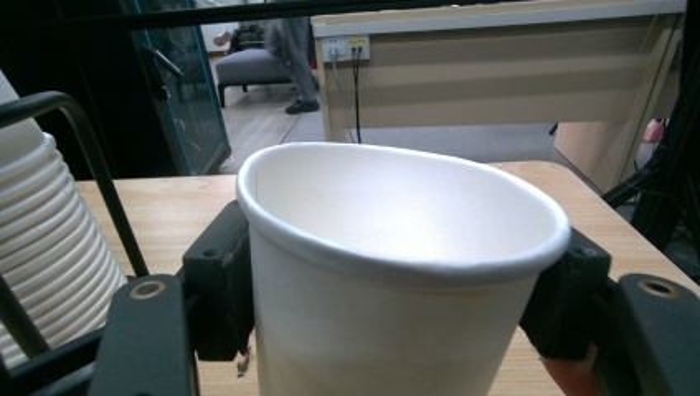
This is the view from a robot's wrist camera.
Where in the image can you see any cup?
(395, 273)
The surface at (271, 93) or the surface at (65, 225): which one is nearer the camera?
the surface at (65, 225)
Camera-wise, the surface at (385, 322) or the surface at (149, 68), which is closer?
the surface at (385, 322)
